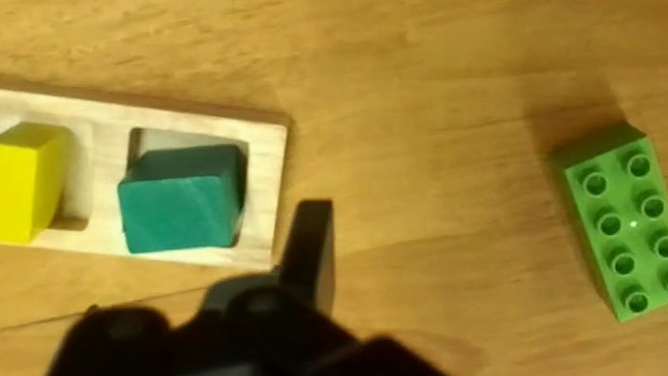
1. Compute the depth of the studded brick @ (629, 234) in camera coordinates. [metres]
0.259 metres
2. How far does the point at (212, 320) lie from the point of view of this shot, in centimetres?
12.0 centimetres
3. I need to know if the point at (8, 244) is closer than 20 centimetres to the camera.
nope
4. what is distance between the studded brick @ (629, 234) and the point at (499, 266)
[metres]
0.050 metres
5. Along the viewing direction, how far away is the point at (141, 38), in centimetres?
26.1 centimetres
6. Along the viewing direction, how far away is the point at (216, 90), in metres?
0.266 metres
